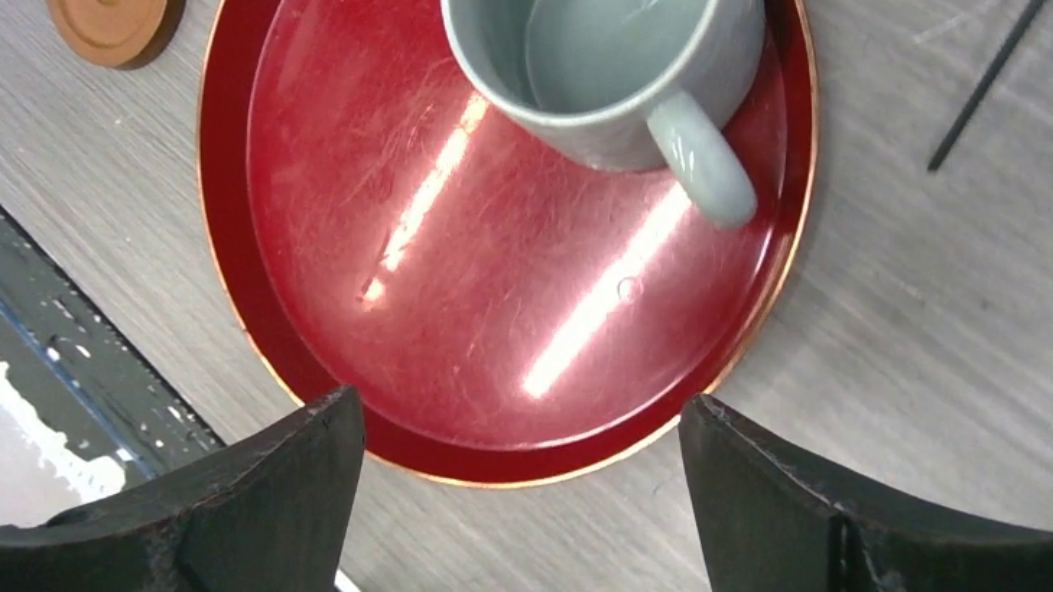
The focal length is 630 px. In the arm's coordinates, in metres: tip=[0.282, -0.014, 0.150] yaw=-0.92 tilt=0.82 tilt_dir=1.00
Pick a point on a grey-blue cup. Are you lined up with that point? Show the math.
Grey-blue cup: pixel (614, 59)
Going straight down, the gripper lands at: (632, 338)
Offset right in the image ~ -0.009 m
Offset up in the image ~ 0.120 m
Image right, in the arm's axes = (cos(yaw), sin(yaw)) = (cos(-0.92), sin(-0.92)) = (0.606, -0.796)
Image up, in the arm's axes = (-sin(yaw), cos(yaw)) = (0.796, 0.606)
Move = offset right * image right + offset up * image up = -0.009 * (0.606, -0.796) + 0.120 * (0.796, 0.606) = (0.090, 0.080) m
Goal = tip + move = (0.282, -0.014) + (0.090, 0.080) = (0.372, 0.066) m
Distance to move = sqrt(0.090**2 + 0.080**2) = 0.120 m
Lined up (within 0.02 m)? 0.120 >= 0.02, so no
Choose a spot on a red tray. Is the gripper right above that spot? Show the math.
Red tray: pixel (487, 280)
Going straight down, the gripper lands at: (632, 338)
Offset right in the image ~ -0.072 m
Offset up in the image ~ 0.025 m
Image right, in the arm's axes = (cos(yaw), sin(yaw)) = (cos(-0.92), sin(-0.92)) = (0.606, -0.796)
Image up, in the arm's axes = (-sin(yaw), cos(yaw)) = (0.796, 0.606)
Move = offset right * image right + offset up * image up = -0.072 * (0.606, -0.796) + 0.025 * (0.796, 0.606) = (-0.024, 0.072) m
Goal = tip + move = (0.282, -0.014) + (-0.024, 0.072) = (0.258, 0.058) m
Distance to move = sqrt((-0.024)**2 + 0.072**2) = 0.076 m
Lined up (within 0.02 m)? 0.076 >= 0.02, so no
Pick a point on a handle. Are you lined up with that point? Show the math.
Handle: pixel (691, 142)
Going straight down, the gripper lands at: (632, 338)
Offset right in the image ~ 0.031 m
Offset up in the image ~ 0.071 m
Image right, in the arm's axes = (cos(yaw), sin(yaw)) = (cos(-0.92), sin(-0.92)) = (0.606, -0.796)
Image up, in the arm's axes = (-sin(yaw), cos(yaw)) = (0.796, 0.606)
Move = offset right * image right + offset up * image up = 0.031 * (0.606, -0.796) + 0.071 * (0.796, 0.606) = (0.075, 0.018) m
Goal = tip + move = (0.282, -0.014) + (0.075, 0.018) = (0.357, 0.004) m
Distance to move = sqrt(0.075**2 + 0.018**2) = 0.077 m
Lined up (within 0.02 m)? 0.077 >= 0.02, so no
